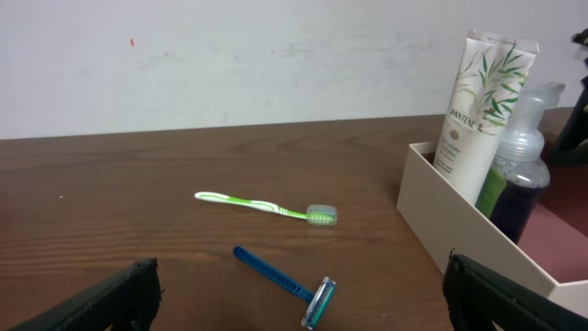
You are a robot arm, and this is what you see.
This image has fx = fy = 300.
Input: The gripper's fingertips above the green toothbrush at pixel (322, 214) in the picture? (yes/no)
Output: No.
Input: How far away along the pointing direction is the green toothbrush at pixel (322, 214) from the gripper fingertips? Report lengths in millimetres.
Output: That'd be 223 mm.
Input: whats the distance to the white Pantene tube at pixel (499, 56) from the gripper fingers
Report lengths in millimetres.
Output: Around 245 mm, I'd say.
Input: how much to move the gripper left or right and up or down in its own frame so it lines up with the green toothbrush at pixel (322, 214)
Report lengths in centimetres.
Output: The gripper should go 3.1 cm to the right and 13.6 cm down.
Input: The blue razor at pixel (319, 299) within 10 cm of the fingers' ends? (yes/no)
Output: No.
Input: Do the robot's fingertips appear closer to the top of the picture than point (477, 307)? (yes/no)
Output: Yes.
